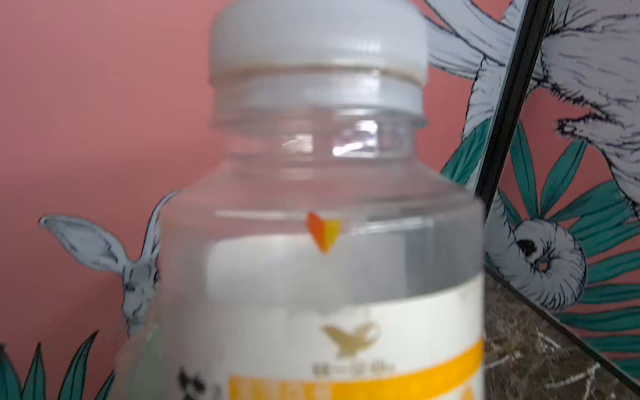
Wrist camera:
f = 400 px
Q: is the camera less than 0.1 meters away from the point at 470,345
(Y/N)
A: Y
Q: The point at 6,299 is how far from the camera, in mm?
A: about 451 millimeters
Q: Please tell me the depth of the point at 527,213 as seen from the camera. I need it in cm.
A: about 79.4 centimeters
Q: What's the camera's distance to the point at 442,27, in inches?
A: about 24.1 inches
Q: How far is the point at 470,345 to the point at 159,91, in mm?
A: about 442 millimeters
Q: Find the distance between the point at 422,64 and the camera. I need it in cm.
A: about 7.4 centimeters
